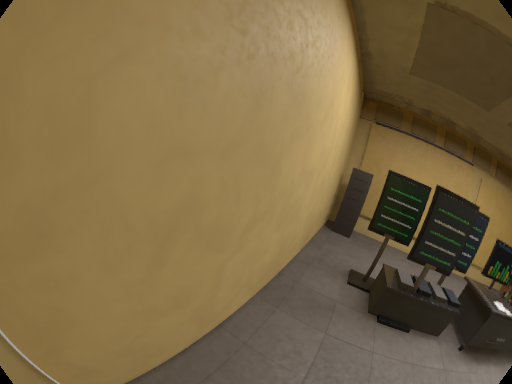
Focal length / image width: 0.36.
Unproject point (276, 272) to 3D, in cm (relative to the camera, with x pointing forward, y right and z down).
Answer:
(222.4, 26.2, 102.9)

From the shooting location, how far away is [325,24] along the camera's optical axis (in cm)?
101.1

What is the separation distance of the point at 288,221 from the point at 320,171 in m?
0.844

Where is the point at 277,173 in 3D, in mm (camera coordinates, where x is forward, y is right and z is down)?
(1184, 138, -118)

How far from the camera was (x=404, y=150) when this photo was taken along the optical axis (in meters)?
3.943

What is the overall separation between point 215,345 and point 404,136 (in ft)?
19.545

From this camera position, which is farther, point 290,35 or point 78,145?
point 290,35

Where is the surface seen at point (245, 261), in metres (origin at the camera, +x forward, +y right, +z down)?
(1.267, -0.075, 0.496)

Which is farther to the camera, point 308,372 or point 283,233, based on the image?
point 283,233

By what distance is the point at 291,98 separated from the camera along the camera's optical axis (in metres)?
0.993

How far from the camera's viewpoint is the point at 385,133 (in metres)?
4.200

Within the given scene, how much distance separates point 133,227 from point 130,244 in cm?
6.2

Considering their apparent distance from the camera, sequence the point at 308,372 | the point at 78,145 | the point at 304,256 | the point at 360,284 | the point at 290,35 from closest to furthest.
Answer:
the point at 78,145 → the point at 290,35 → the point at 308,372 → the point at 360,284 → the point at 304,256

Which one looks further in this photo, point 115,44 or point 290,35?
point 290,35

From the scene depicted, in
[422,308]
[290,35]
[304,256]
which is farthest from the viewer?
[304,256]

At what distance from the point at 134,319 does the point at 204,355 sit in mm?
814

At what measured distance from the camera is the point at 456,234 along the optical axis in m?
1.166

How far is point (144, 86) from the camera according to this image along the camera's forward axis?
361 millimetres

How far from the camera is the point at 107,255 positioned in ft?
1.358

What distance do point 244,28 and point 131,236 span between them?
32.77 inches

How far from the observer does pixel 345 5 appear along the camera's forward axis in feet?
4.081

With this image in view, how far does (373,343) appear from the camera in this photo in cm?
123.3

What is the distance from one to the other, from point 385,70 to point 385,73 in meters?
0.131
